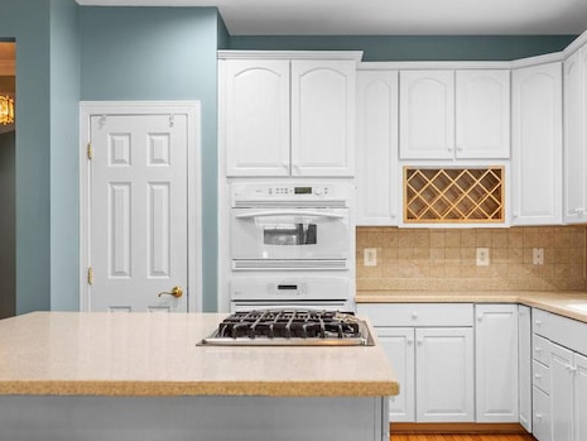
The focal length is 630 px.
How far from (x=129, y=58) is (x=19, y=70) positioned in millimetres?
636

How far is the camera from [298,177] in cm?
393

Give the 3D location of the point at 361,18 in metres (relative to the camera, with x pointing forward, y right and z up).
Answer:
(4.11, 0.45, 1.32)

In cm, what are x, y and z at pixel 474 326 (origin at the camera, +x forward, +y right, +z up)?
(387, 112, -66)

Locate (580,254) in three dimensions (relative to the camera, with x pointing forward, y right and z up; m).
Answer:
(4.37, 2.04, -0.24)

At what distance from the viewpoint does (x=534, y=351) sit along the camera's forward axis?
3665 mm

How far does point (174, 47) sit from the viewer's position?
3935 millimetres

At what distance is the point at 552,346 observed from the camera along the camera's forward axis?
3340 millimetres

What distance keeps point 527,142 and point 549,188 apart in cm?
34

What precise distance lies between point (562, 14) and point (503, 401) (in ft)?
8.14

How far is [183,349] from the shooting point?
6.04ft

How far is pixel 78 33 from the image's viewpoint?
3.96 metres

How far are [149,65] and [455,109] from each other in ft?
6.45

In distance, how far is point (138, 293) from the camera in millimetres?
3946

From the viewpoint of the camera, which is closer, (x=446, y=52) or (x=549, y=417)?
(x=549, y=417)

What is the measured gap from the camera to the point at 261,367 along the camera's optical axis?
5.21 ft

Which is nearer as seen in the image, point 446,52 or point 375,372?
point 375,372

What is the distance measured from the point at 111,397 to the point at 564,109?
332 centimetres

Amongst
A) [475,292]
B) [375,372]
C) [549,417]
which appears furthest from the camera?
[475,292]

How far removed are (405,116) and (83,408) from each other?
9.92 ft

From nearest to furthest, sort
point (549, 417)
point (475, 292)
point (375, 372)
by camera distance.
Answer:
1. point (375, 372)
2. point (549, 417)
3. point (475, 292)

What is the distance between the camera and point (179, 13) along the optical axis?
12.9ft
